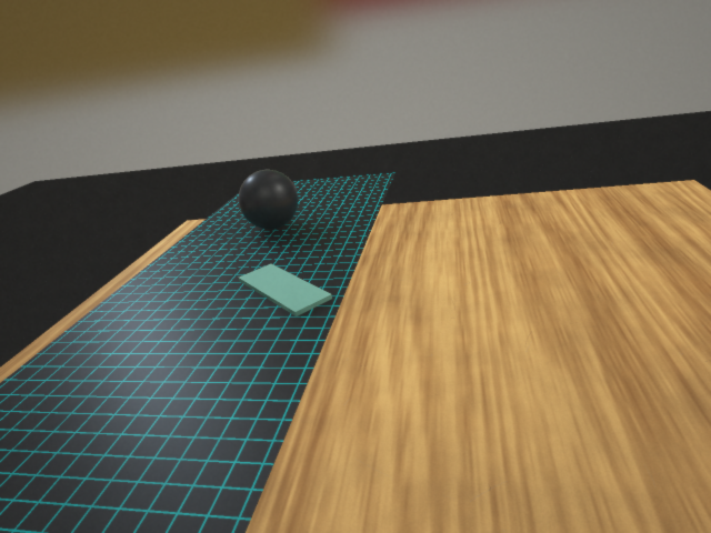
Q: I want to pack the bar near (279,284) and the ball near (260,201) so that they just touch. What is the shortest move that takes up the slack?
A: 0.084m.
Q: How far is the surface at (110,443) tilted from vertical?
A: 90 deg.
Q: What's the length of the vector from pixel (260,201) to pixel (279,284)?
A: 0.137m.
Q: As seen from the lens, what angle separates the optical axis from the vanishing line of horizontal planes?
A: 25 deg.
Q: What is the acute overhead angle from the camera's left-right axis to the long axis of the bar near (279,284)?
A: 51 deg.
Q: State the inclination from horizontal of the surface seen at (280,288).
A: 0 deg.
